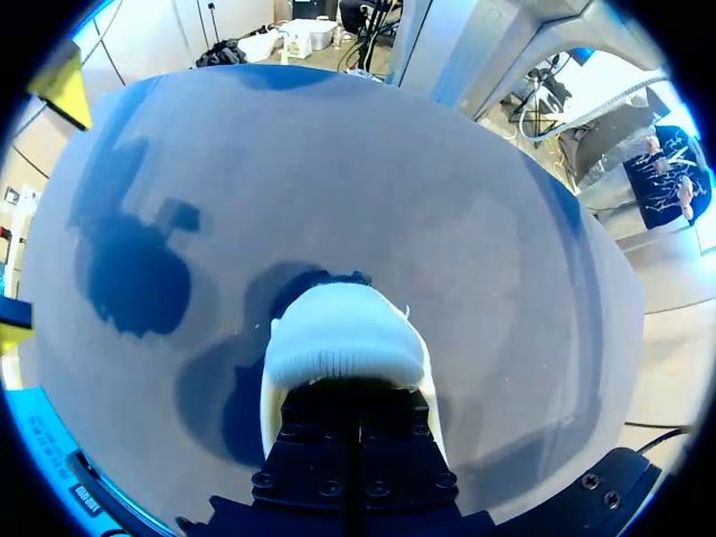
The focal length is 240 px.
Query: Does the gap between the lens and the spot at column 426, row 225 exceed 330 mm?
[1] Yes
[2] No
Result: [2] No
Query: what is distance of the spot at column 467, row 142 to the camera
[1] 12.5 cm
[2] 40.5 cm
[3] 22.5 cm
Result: [3] 22.5 cm
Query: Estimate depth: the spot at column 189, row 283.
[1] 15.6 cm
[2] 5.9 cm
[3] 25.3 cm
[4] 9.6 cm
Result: [1] 15.6 cm
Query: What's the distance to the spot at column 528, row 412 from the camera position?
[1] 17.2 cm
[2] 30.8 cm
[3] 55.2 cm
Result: [1] 17.2 cm
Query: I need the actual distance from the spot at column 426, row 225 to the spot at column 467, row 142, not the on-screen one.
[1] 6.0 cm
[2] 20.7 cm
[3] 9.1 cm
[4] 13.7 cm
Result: [4] 13.7 cm
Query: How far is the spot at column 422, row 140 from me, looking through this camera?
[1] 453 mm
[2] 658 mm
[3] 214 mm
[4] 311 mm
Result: [3] 214 mm
